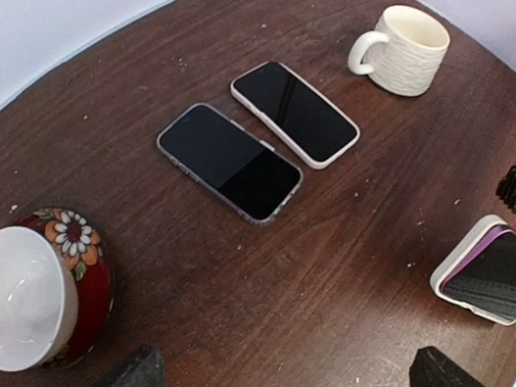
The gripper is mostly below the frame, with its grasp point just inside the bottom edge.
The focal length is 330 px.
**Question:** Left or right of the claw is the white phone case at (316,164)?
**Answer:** right

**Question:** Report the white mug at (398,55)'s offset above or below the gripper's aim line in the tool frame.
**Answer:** 9.6 centimeters up

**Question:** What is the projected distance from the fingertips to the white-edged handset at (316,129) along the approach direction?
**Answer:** 28.7 centimeters

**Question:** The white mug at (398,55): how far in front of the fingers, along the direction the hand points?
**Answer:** 33.1 centimeters

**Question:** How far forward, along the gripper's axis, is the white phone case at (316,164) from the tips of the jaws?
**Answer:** 25.6 centimeters

